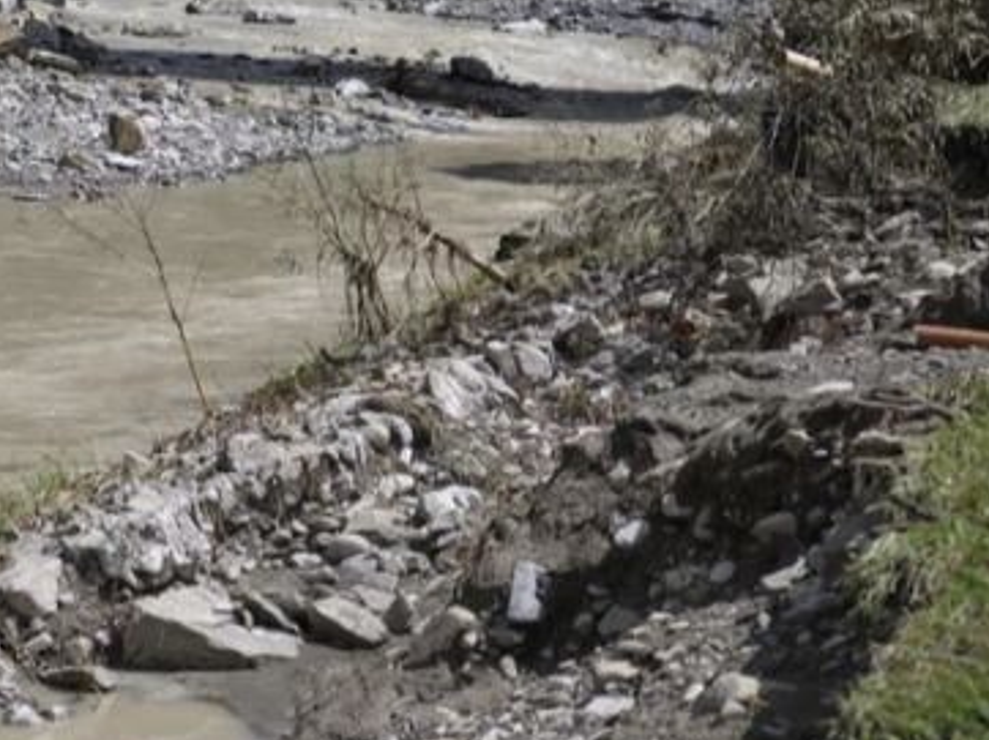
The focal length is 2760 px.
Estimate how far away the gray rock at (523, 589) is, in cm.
640.6
